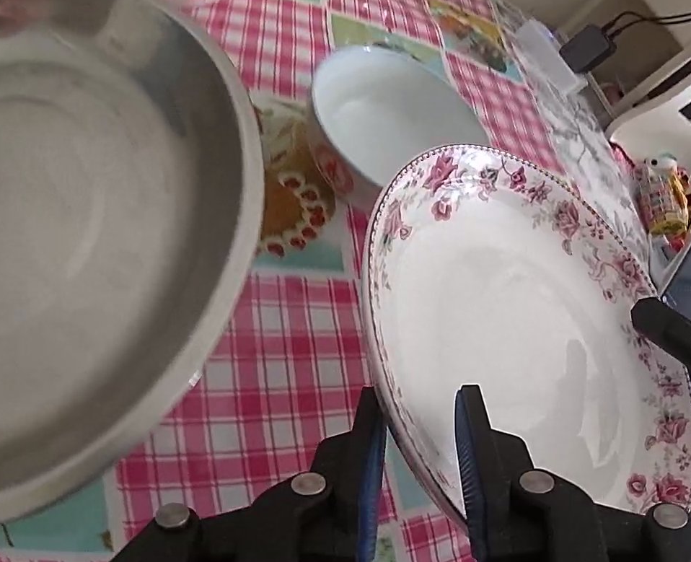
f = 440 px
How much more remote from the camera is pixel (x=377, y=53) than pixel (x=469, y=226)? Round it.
2 inches
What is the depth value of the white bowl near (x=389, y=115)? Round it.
10 inches
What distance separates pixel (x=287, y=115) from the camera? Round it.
10 inches
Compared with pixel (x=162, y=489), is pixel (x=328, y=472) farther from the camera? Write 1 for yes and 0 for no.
0
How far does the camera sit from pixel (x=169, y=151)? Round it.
7 inches
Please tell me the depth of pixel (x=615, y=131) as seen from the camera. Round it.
20 inches
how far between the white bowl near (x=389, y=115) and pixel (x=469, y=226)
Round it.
4 inches
